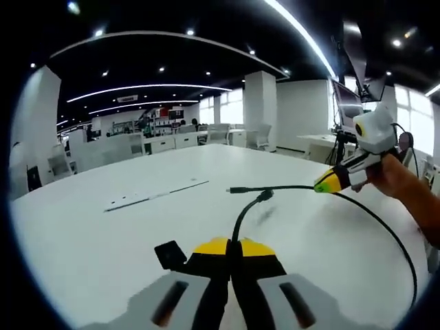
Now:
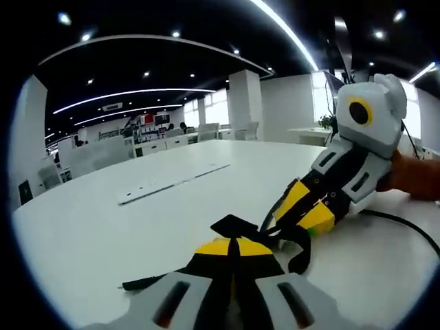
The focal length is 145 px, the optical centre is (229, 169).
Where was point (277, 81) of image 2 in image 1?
[293, 84]
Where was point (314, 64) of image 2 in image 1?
[331, 71]
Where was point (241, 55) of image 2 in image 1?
[257, 56]
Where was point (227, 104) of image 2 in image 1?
[242, 104]
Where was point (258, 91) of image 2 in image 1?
[273, 93]
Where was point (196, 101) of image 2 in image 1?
[212, 98]
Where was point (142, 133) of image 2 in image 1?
[156, 125]
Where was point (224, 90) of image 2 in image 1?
[240, 89]
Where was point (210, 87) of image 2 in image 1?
[226, 86]
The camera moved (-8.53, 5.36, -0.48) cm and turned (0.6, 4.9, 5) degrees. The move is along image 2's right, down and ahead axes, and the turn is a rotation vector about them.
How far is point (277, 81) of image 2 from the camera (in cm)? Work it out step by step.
Same point in image 1: (293, 84)
Lens distortion: too large to triangulate
Estimated depth: about 433.6 cm
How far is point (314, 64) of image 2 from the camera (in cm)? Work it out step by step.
Same point in image 1: (331, 71)
Lens distortion: too large to triangulate
Estimated depth: about 260.4 cm
